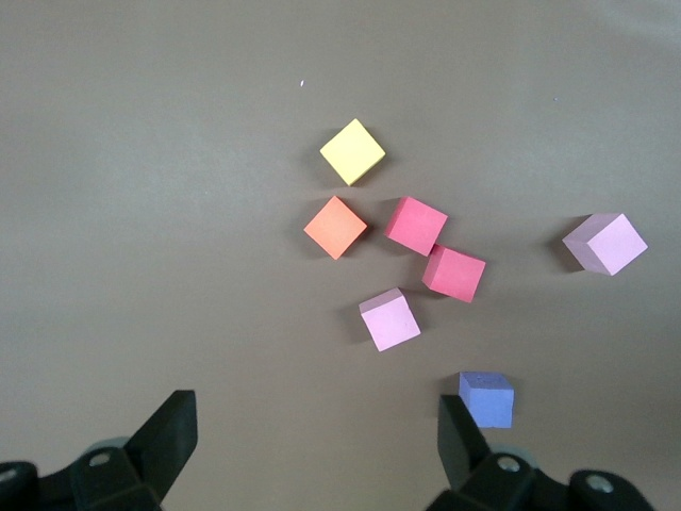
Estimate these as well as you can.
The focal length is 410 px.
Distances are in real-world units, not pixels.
**Question:** Find the distance between the point at x=89, y=175 and the point at x=225, y=478. A rough figure will do. Use a full sentence.
**Answer:** A straight line from the point at x=89, y=175 to the point at x=225, y=478 would be 51 centimetres long.

**Question:** Quick one: depth of the point at x=582, y=446? A rough figure will do. Use a full sentence.
**Answer:** The camera sees the point at x=582, y=446 at a depth of 65 centimetres.

**Question:** Please estimate how far the point at x=182, y=408 lies from the point at x=582, y=446. A rough figure will do. Use a full sentence.
**Answer:** The straight-line distance between the point at x=182, y=408 and the point at x=582, y=446 is 72 centimetres.

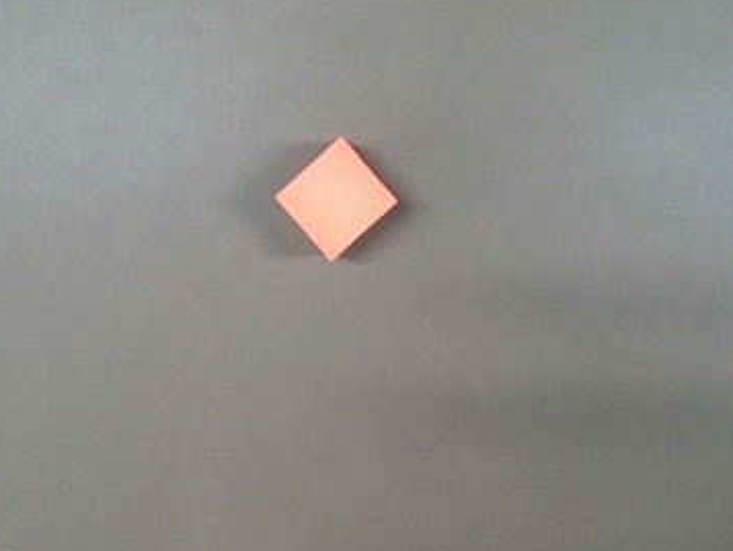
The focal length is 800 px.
**Question:** Find the distance between the point at x=341, y=467 and the point at x=506, y=184. A rough figure will do. Use a full sentence.
**Answer:** A straight line from the point at x=341, y=467 to the point at x=506, y=184 would be 26 centimetres long.

**Question:** Quick one: depth of the point at x=218, y=307? A rough figure will do. Use a full sentence.
**Answer:** The camera sees the point at x=218, y=307 at a depth of 62 centimetres.

**Question:** Please estimate how far the point at x=584, y=336 lies from the point at x=387, y=118. A rough figure will do. Use a full sentence.
**Answer:** The straight-line distance between the point at x=584, y=336 and the point at x=387, y=118 is 23 centimetres.

